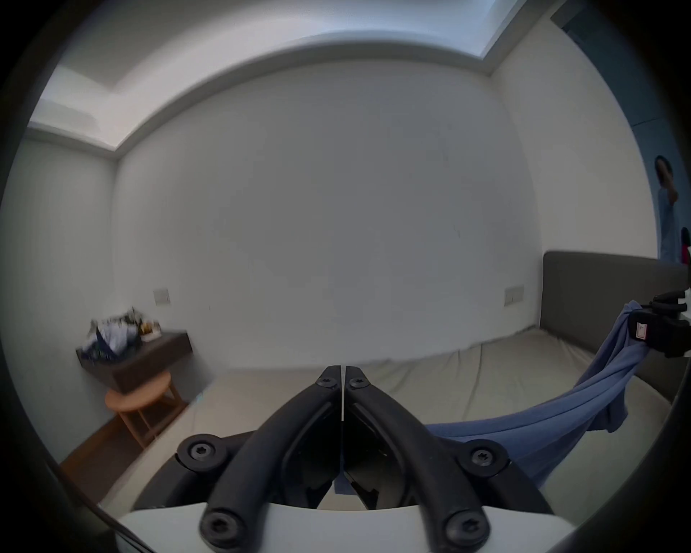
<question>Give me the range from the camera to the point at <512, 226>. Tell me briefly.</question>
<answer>89.1 centimeters.</answer>
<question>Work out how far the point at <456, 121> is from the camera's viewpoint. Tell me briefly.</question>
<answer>83.4 centimeters from the camera.</answer>
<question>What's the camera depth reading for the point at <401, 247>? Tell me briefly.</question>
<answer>I'd estimate 93.1 centimeters.</answer>
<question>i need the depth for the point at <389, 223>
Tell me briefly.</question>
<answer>Roughly 92.0 centimeters.</answer>
